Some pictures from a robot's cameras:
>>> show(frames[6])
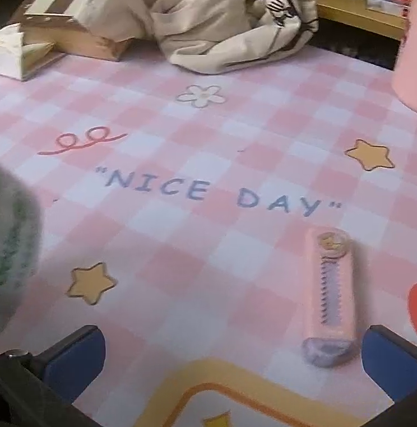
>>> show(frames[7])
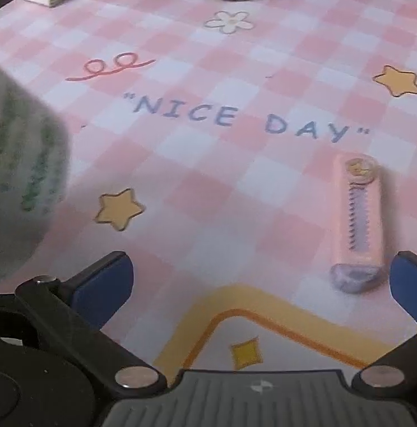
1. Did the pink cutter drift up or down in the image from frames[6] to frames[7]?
Up.
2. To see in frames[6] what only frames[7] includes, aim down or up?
Down.
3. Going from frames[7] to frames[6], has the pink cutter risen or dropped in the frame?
Dropped.
